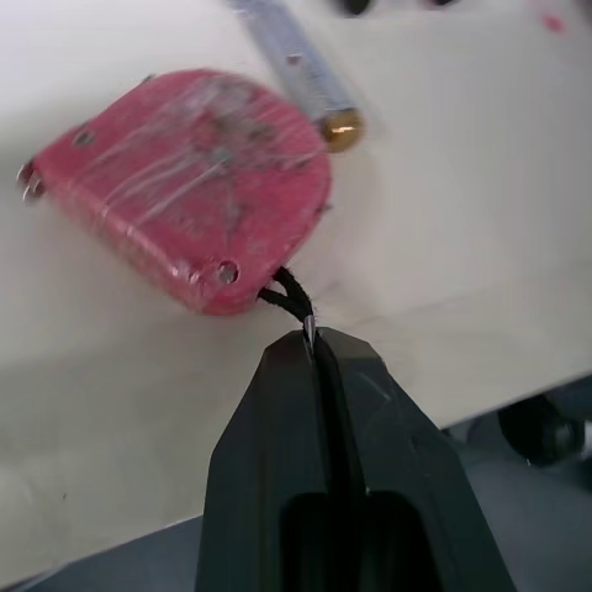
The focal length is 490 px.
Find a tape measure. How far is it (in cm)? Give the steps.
Position in the image: (185, 185)
Opposite edges: (106, 109), (297, 248)
Size in pixels = √((297 − 106)² + (248 − 109)²) = 236 px
Actual size ≈ 5.5 cm
Distance from the camera = focal length × actual size / size in pixels = 490 × 5.5 / 236 = 11.4 cm
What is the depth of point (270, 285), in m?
0.107
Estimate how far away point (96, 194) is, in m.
0.102
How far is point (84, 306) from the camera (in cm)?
10.6
